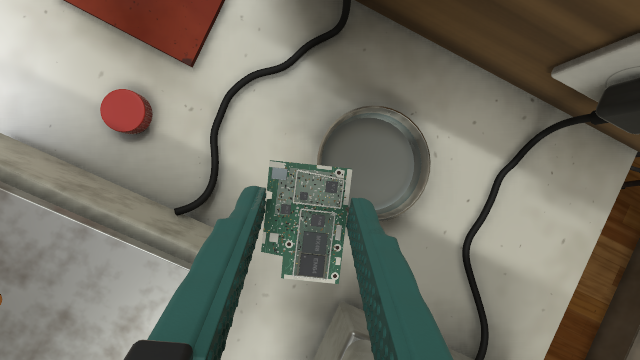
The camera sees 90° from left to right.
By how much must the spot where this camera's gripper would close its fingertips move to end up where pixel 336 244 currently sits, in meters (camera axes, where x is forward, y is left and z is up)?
(0.003, -0.015, -0.020)

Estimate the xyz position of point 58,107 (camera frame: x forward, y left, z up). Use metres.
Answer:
(0.256, 0.207, 0.058)

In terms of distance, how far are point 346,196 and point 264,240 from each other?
49 mm

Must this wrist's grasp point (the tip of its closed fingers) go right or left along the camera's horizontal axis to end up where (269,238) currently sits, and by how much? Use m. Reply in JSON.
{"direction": "left", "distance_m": 0.020}

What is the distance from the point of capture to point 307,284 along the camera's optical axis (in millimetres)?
276

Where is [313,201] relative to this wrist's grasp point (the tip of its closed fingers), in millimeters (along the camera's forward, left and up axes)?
(2, -3, 3)

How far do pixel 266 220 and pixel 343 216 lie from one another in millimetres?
41

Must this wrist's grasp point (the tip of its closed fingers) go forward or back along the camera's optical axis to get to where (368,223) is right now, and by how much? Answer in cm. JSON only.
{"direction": "back", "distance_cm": 2.8}

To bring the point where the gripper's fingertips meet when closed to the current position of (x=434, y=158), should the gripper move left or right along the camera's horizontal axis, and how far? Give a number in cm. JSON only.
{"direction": "right", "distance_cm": 10.7}

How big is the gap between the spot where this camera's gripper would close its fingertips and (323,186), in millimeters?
14

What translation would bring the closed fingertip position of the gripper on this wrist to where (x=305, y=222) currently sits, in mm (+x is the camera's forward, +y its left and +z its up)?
(2, 1, -8)

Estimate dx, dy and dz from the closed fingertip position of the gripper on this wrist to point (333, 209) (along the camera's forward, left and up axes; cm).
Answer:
(0.3, -1.4, -0.2)

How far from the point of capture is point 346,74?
0.275 metres

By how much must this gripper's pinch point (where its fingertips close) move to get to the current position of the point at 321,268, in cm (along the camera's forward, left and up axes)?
(0.1, -0.7, -3.2)

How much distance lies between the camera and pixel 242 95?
268 mm

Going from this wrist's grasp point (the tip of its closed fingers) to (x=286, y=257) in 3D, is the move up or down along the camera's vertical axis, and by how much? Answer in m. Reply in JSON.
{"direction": "down", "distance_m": 0.027}

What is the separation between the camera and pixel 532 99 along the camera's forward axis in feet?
0.952

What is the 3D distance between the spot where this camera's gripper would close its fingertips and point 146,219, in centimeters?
11.3

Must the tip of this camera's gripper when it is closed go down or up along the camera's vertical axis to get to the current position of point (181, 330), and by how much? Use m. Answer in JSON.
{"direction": "down", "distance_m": 0.021}

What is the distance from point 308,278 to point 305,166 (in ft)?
0.193
